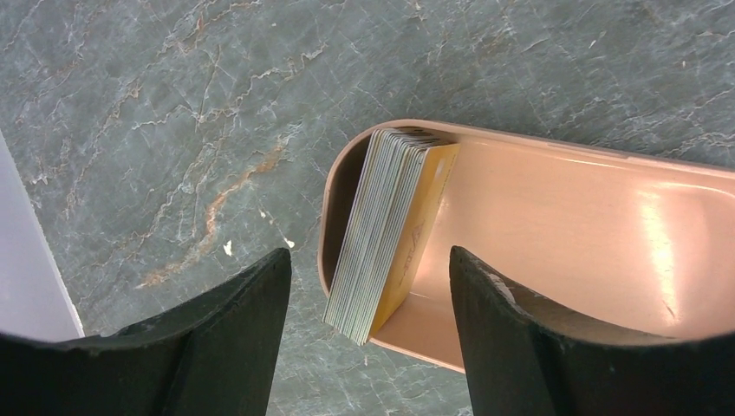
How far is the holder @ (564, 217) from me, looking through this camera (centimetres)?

The holder @ (564, 217) sits about 16.8cm away.

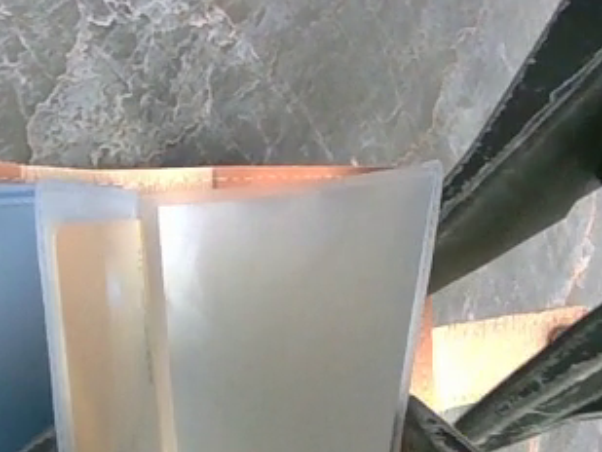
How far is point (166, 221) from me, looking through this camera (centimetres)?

Point (166, 221) sits about 16.3cm away.

